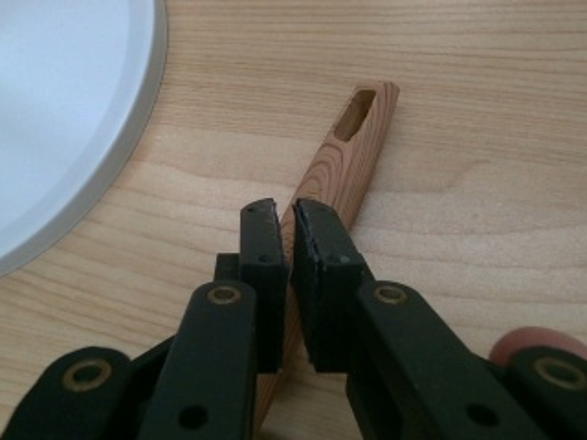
Does the camera see the wooden handle at [354, 138] from a shorter distance than point [177, 140]? Yes
Does the camera see point [28, 48] from a shorter distance than point [221, 246]? No
Could you work out the distance between the wooden handle at [354, 138] and point [19, 162]? (in meters) Answer in a sentence. The distance of the wooden handle at [354, 138] from point [19, 162] is about 0.132 meters.
How far apart are point [28, 48] and point [221, 246] in real space, point to point? (in meters) Answer in a sentence. The actual distance between point [28, 48] and point [221, 246] is close to 0.127 meters.
Compute the depth of point [164, 200] in camera coordinates. (in meters) Answer in a sentence. In this image, the depth of point [164, 200] is roughly 0.150 meters.
What's the distance from my viewpoint to point [30, 336]? (in meters) Answer in a sentence. The z-distance from the camera to point [30, 336] is 0.142 meters.
